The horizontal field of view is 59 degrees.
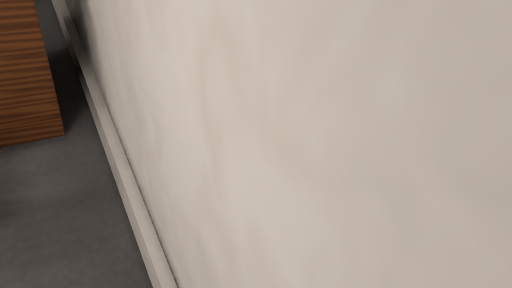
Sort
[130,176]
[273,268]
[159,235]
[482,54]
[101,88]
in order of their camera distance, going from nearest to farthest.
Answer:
[482,54]
[273,268]
[159,235]
[130,176]
[101,88]

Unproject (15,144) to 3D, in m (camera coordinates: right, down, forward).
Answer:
(-1.671, 0.003, 3.118)

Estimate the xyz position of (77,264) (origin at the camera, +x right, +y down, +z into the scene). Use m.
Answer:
(-1.014, 0.685, 2.549)

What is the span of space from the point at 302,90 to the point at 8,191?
2.708 metres

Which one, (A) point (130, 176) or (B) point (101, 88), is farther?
(B) point (101, 88)

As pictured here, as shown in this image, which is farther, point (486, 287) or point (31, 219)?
point (31, 219)

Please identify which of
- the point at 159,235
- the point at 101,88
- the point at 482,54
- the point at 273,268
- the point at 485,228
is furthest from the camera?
the point at 101,88

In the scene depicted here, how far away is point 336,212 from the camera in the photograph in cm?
72.5

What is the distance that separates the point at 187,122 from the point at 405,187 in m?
0.927

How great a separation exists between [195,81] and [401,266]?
31.12 inches

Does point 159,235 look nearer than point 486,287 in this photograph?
No

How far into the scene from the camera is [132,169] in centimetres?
272.5

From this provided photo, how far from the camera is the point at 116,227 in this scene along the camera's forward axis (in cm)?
275.5

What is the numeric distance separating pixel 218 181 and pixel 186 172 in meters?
0.330

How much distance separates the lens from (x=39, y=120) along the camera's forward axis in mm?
3075

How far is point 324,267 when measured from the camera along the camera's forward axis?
0.806 m

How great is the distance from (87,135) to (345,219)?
9.603 ft

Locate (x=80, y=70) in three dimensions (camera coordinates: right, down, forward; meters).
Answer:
(-1.350, -0.565, 3.451)

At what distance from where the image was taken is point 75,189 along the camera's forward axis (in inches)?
115.07

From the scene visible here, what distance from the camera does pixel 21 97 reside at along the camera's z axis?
114.15 inches

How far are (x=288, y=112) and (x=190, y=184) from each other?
0.819 meters

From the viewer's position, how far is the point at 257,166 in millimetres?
974

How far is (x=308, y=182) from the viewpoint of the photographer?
2.578 ft
